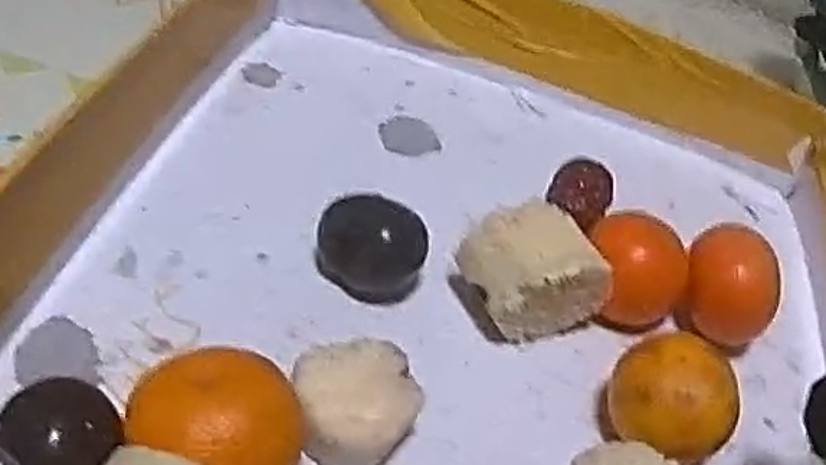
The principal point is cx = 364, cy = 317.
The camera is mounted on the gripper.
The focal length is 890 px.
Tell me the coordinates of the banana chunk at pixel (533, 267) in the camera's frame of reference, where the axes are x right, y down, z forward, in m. (0.043, -0.016, 0.217)
